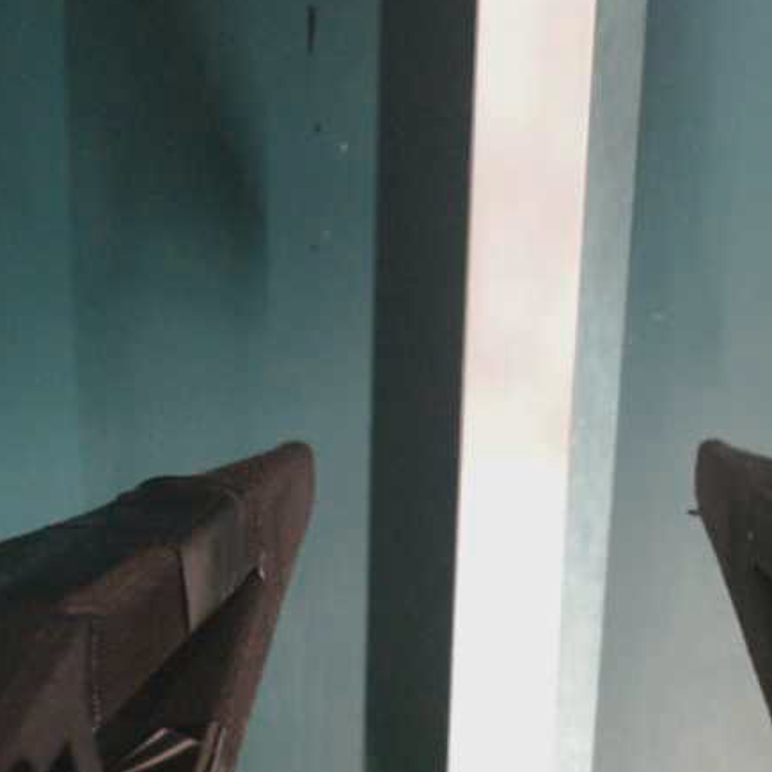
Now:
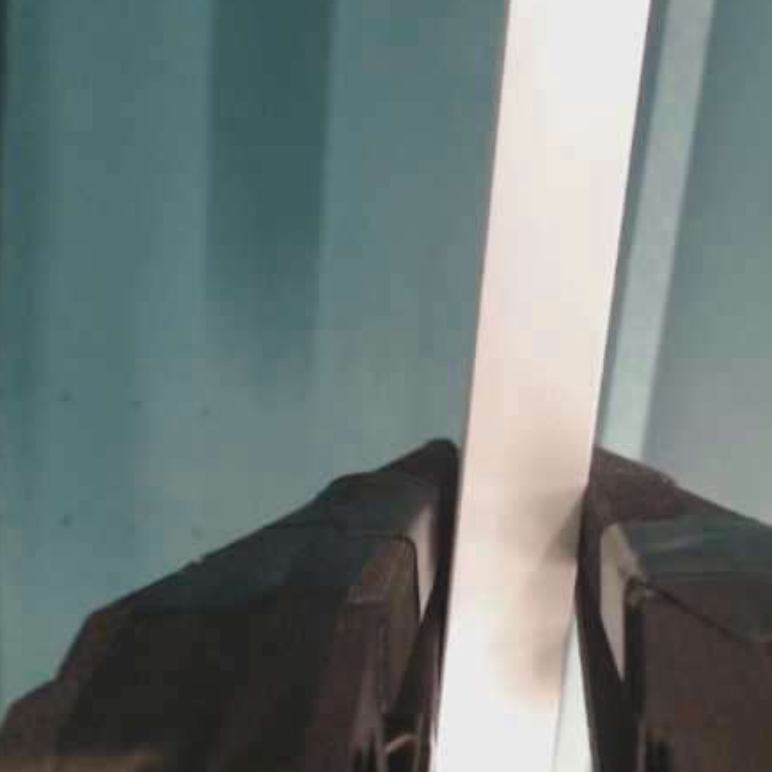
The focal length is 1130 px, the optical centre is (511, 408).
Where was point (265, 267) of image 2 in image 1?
out of view
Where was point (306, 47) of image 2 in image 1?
out of view
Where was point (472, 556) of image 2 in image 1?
moved
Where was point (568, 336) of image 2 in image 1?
moved
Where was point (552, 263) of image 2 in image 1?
moved
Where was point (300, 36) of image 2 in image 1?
out of view
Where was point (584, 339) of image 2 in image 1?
moved
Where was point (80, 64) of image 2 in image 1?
out of view
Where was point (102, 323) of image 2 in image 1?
out of view
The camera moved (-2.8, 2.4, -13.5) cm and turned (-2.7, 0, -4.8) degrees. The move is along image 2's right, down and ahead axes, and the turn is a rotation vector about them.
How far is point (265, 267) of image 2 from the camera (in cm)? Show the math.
In image 1: out of view, so can't triangulate
Estimated depth ≈ 32.3 cm
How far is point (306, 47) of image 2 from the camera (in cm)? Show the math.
In image 1: out of view, so can't triangulate
Estimated depth ≈ 30.8 cm
